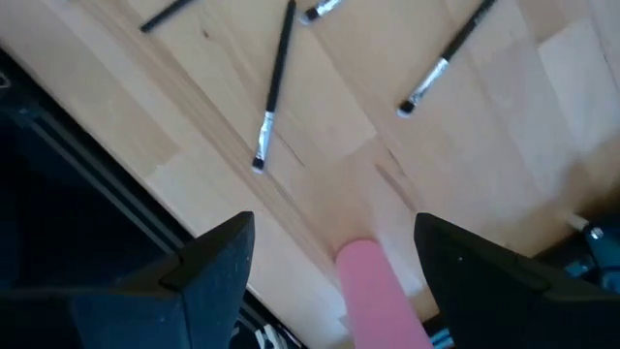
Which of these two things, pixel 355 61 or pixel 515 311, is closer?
pixel 515 311

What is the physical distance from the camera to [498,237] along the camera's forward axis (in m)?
0.311

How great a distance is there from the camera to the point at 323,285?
0.317m

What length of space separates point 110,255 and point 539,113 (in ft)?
1.355

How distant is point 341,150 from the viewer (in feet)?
0.887

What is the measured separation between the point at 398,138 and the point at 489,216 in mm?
125

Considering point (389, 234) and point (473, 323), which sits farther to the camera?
point (389, 234)

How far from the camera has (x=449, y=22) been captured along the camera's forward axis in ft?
0.791

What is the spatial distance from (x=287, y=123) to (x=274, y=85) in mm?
32

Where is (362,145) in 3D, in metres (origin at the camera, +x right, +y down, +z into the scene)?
(0.046, -0.023, 0.270)

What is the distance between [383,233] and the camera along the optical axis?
0.986 ft

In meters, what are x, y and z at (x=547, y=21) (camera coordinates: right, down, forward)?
(0.188, -0.118, 0.246)

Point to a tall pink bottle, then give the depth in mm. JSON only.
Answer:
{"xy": [376, 297], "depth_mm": 232}

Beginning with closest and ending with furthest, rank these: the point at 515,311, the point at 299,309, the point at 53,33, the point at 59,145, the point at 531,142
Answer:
the point at 515,311 < the point at 53,33 < the point at 59,145 < the point at 531,142 < the point at 299,309

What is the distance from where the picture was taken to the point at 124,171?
266 millimetres

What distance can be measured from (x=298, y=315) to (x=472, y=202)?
20.7cm

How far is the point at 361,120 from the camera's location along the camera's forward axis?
262mm

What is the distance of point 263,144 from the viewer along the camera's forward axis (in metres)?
0.261
